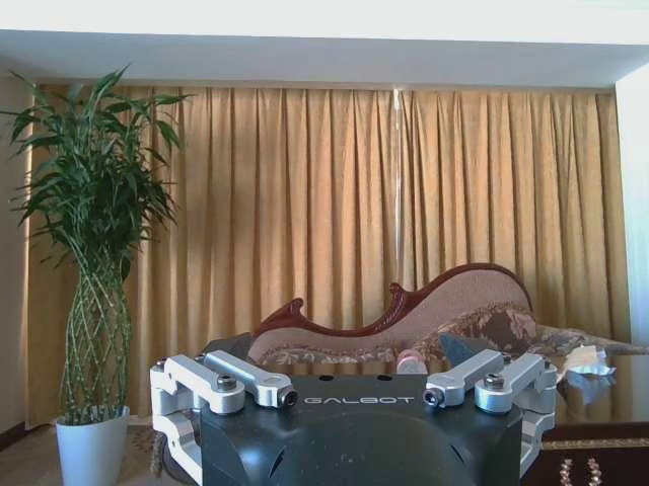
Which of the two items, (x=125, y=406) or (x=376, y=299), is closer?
(x=125, y=406)

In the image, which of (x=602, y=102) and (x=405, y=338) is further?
(x=602, y=102)

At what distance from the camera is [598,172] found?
9.774 feet

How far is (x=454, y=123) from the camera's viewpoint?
2965 mm

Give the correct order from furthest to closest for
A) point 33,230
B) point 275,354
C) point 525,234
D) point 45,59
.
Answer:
point 525,234, point 33,230, point 45,59, point 275,354

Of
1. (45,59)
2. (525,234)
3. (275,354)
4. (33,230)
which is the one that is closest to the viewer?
(275,354)

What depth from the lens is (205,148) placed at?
2.80 meters

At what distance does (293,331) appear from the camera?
2.19 m

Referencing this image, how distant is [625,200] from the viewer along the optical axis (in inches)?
100.30

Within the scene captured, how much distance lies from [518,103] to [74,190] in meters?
3.00

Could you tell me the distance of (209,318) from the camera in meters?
2.77

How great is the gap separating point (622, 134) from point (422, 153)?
126.6 centimetres

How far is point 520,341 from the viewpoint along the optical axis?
6.534 feet

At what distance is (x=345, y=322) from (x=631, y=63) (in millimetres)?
2396

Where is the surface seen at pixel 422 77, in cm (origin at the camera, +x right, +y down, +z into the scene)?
(63.2, -112.2, 260.7)

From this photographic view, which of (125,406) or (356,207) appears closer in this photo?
(125,406)

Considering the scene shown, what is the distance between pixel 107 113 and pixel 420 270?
2184mm

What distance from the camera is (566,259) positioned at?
2961mm

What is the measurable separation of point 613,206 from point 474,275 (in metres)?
1.51

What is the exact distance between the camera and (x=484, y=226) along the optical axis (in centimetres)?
292.5

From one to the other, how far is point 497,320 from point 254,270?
5.210 feet

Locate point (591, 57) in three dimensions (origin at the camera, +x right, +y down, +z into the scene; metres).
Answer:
(1.551, -1.118, 2.312)

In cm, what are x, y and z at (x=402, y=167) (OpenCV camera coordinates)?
(54.8, -58.2, 287.3)
